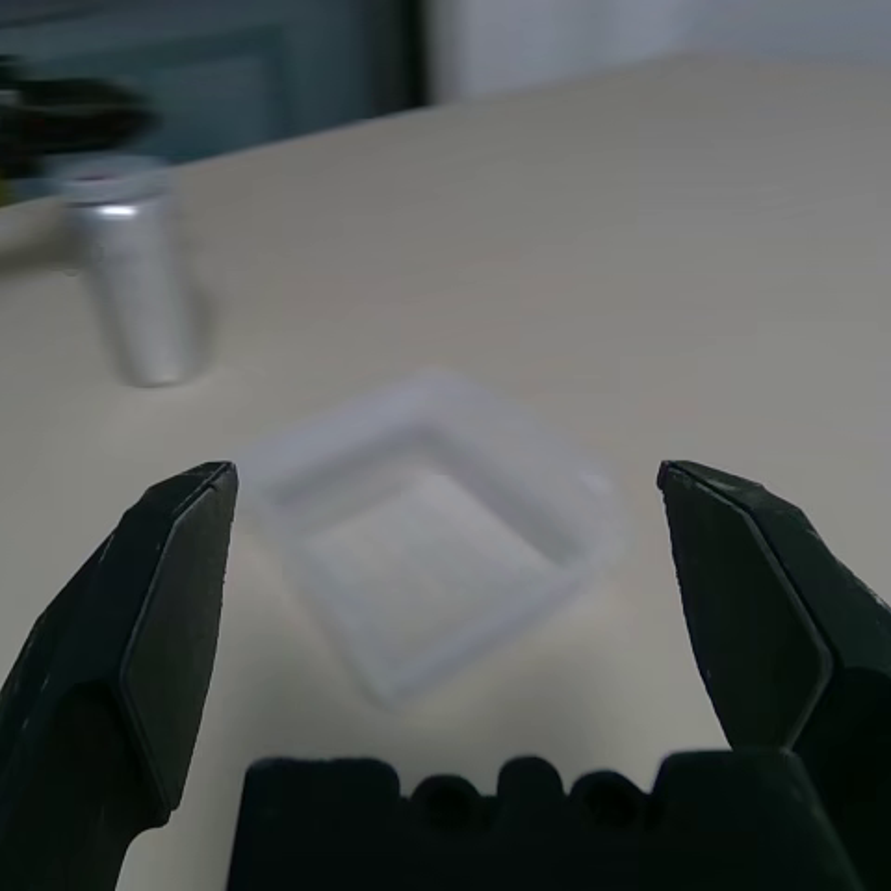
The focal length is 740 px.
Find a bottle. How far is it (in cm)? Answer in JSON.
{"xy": [114, 193], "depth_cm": 37.4}
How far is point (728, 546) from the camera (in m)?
0.101
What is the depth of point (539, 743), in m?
0.219
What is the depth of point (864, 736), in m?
0.075
